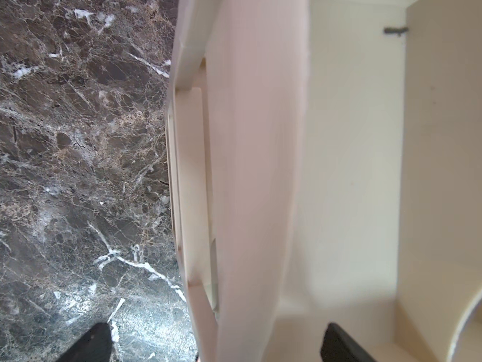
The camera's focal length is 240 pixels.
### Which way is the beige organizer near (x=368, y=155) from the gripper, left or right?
right

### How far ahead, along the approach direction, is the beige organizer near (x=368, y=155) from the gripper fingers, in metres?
0.047 m

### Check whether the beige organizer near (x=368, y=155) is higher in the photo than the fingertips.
yes

